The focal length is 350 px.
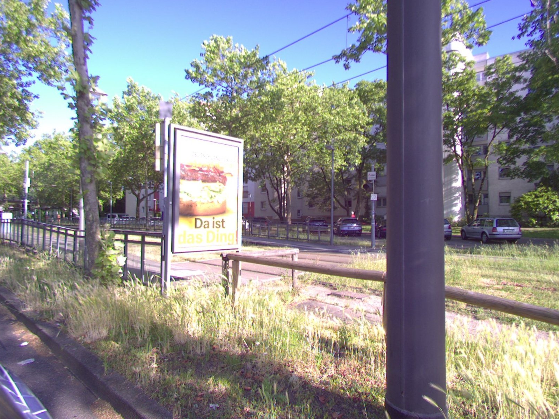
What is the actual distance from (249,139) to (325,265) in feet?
59.9

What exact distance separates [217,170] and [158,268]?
4332 millimetres

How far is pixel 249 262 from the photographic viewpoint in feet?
35.4

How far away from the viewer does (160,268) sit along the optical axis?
9098 mm

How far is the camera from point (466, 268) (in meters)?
8.95

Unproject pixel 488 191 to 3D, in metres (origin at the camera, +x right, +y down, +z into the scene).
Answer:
(23.46, -1.90, 38.49)

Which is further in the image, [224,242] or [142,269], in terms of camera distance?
[142,269]

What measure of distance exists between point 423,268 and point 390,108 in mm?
7105

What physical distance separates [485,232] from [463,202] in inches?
808

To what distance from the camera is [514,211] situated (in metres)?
32.8

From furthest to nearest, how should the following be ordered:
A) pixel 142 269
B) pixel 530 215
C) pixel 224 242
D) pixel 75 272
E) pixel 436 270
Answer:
pixel 530 215, pixel 142 269, pixel 436 270, pixel 75 272, pixel 224 242

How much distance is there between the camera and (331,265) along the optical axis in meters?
9.86

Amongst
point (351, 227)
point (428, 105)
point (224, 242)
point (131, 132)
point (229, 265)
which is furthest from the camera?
point (131, 132)

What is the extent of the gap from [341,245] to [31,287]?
12.4 meters

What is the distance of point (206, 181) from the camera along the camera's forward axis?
5819 millimetres

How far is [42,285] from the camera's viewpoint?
7001 millimetres

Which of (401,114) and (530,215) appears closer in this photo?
(401,114)

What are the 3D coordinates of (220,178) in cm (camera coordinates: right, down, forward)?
(-102, -51, 603)

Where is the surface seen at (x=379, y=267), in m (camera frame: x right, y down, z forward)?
(2.52, 1.42, 8.75)

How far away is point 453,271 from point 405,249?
6.49 metres

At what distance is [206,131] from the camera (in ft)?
19.1

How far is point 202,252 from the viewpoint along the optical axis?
18.9 feet

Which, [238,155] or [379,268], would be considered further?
[379,268]
